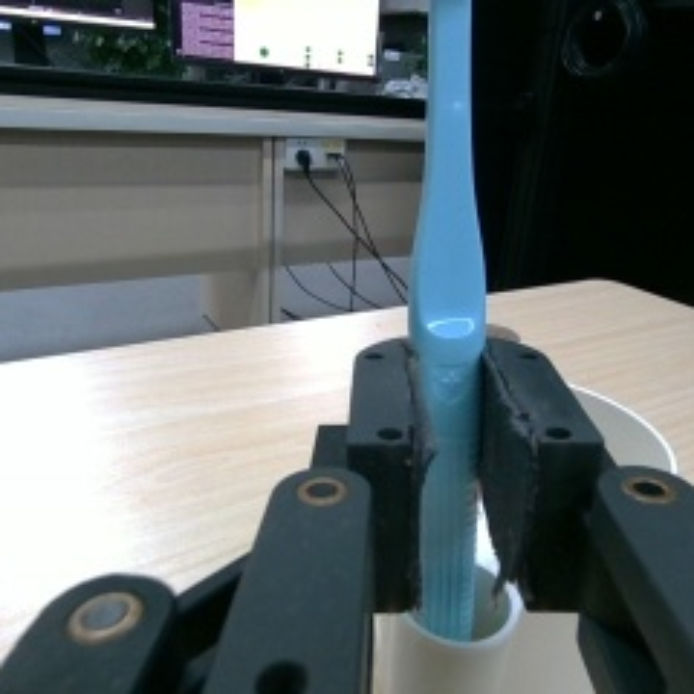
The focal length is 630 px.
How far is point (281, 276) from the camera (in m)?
1.668
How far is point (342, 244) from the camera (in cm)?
176.8
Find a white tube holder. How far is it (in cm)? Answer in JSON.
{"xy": [440, 652], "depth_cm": 10.1}
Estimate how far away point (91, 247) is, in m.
1.424
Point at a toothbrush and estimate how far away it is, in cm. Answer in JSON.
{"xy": [449, 290], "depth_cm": 8.7}
